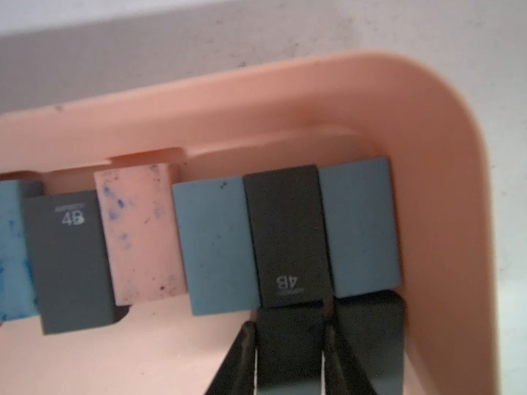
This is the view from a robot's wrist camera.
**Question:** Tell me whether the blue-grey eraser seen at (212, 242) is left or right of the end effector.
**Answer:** left

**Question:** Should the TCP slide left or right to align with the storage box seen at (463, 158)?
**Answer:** right

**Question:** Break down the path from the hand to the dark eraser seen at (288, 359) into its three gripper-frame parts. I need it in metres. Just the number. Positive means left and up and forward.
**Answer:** (0.001, -0.001, -0.009)

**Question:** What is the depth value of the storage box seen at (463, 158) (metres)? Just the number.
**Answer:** 0.057

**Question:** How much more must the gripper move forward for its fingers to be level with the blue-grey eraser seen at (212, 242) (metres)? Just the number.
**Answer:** 0.005

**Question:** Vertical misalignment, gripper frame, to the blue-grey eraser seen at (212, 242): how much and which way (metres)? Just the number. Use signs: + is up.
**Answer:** 0.036

